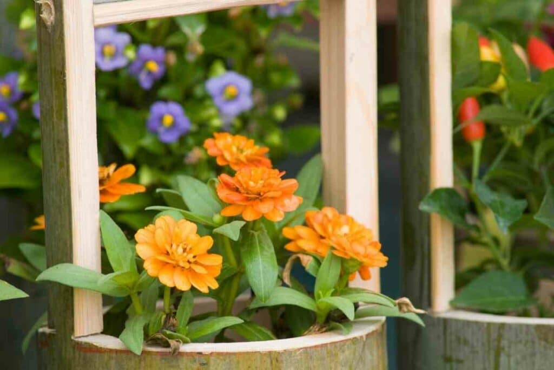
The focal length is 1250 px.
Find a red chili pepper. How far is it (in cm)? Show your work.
Position in the image: (469, 115)
Edges: (467, 97), (474, 141)
Apparent size = √((474 - 467)² + (141 - 97)²) = 45 px
True size ≈ 2.6 cm
Depth = focal length × true size / apparent size = 1250 × 2.6 / 45 = 72.2 cm
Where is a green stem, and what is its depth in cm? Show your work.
Position in the image: (476, 159)
Edges: (473, 183), (478, 140)
Apparent size = √((478 - 473)² + (183 - 140)²) = 43 px
True size ≈ 2.6 cm
Depth = focal length × true size / apparent size = 1250 × 2.6 / 43 = 75.6 cm
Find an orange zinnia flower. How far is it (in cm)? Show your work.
Position in the image: (337, 239)
Edges: (283, 228), (388, 258)
Apparent size = √((388 - 283)² + (258 - 228)²) = 109 px
True size ≈ 5.5 cm
Depth = focal length × true size / apparent size = 1250 × 5.5 / 109 = 63.1 cm
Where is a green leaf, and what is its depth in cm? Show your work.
Position in the image: (82, 279)
Edges: (44, 270), (129, 291)
Apparent size = √((129 - 44)² + (291 - 270)²) = 88 px
True size ≈ 4.2 cm
Depth = focal length × true size / apparent size = 1250 × 4.2 / 88 = 59.7 cm
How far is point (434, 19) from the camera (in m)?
0.70
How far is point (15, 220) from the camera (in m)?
0.86
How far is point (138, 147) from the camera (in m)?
0.82
